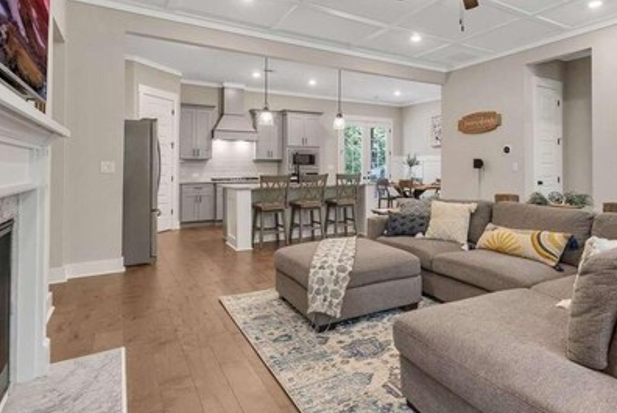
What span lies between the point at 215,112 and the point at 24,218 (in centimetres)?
615

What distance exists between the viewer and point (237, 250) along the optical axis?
18.5 ft

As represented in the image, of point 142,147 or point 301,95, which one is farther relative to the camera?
point 301,95

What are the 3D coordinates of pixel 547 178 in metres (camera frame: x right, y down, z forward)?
(3.53, -0.41, 5.23)

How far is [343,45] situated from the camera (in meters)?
5.37

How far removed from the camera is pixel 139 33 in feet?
14.6

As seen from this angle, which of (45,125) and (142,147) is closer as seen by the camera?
(45,125)

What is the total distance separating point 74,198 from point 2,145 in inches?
111

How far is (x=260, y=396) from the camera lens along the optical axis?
2.14 m

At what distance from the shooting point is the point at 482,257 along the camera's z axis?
111 inches

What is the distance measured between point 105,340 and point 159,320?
387 mm

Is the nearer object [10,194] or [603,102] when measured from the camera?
[10,194]

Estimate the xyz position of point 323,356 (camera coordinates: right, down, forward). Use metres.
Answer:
(0.12, 0.91, 2.48)

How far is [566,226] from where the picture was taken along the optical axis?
8.70 feet

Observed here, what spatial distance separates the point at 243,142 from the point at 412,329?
7.22 meters

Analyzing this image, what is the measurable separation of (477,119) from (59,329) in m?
5.52

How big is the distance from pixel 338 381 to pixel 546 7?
4.17 m

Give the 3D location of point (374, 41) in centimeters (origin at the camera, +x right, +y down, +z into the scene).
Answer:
(93, -226, 512)

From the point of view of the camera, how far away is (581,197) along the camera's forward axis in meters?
3.28

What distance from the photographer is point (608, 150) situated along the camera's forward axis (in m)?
4.12

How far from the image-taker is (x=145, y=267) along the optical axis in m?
4.87

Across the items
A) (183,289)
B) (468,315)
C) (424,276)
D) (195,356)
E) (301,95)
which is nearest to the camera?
(468,315)

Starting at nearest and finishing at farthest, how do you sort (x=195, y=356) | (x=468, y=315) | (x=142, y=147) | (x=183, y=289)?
(x=468, y=315)
(x=195, y=356)
(x=183, y=289)
(x=142, y=147)
